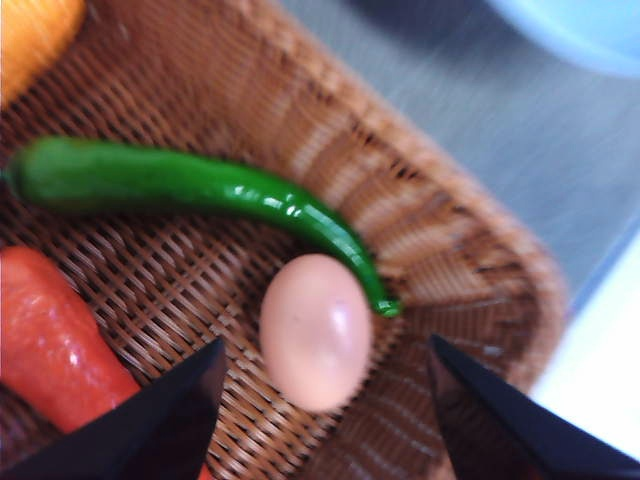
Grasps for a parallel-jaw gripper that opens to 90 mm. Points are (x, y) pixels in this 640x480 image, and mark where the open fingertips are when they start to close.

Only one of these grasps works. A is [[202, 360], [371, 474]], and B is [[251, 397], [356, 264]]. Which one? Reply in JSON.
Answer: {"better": "B", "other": "slips"}

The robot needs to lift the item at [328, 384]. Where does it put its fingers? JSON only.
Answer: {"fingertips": [[230, 325], [378, 331]]}

